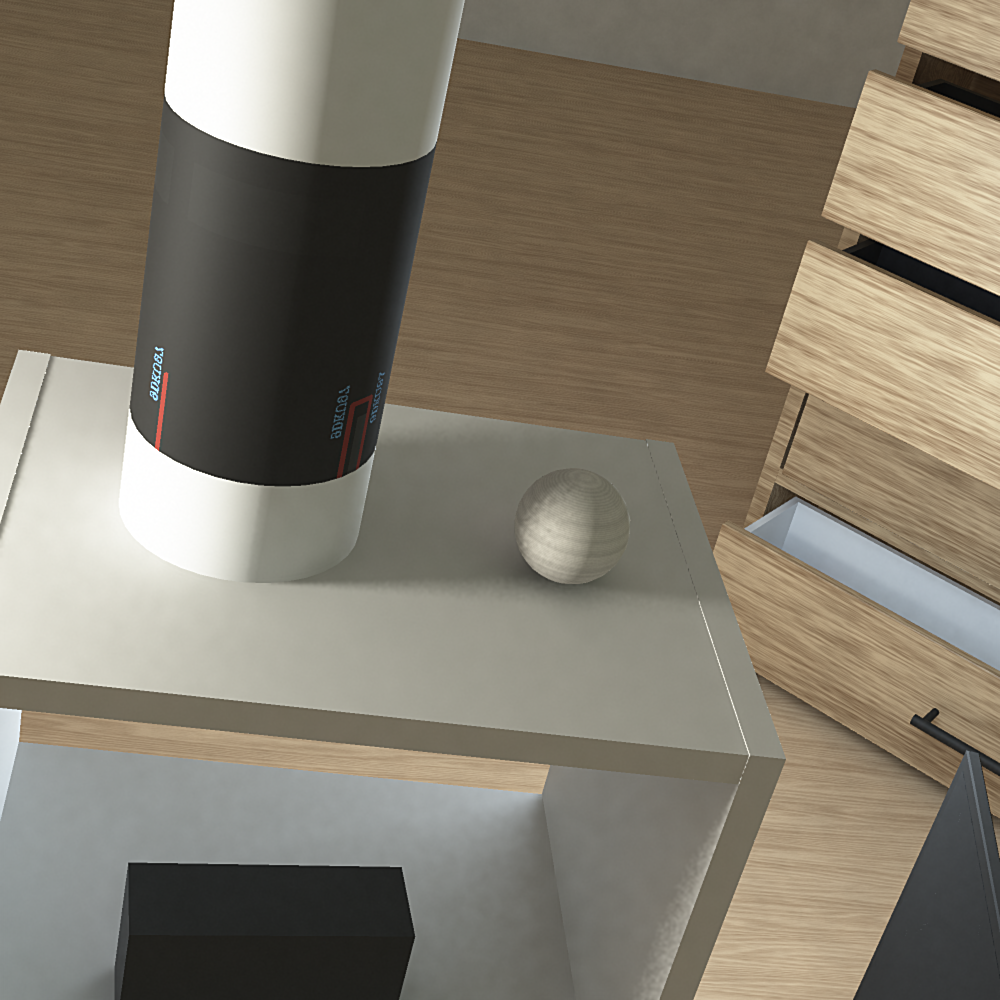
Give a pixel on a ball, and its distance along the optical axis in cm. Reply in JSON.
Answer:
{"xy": [572, 526], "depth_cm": 59.8}

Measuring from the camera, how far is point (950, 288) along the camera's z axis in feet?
5.27

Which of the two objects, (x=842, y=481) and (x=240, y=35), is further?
(x=842, y=481)

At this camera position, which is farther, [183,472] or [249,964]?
[249,964]

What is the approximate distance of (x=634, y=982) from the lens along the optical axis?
0.65 m

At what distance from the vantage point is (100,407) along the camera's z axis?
2.175 ft

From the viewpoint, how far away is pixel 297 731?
1.760 feet

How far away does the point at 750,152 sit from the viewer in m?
3.25

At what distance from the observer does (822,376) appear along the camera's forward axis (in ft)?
5.04

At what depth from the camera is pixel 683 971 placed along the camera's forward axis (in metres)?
0.61

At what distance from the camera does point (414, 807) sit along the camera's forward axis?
81.3cm

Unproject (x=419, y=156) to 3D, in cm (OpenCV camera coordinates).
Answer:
(-2.5, -10.8, 52.8)

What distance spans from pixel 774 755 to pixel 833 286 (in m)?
1.00

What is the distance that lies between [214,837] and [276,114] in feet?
1.27

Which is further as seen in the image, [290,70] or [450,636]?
[450,636]

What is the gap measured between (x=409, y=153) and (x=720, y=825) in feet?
0.82

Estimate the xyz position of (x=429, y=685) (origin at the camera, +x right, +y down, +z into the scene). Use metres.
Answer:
(-0.023, 0.061, 0.555)

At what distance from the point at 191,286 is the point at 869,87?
103.6cm
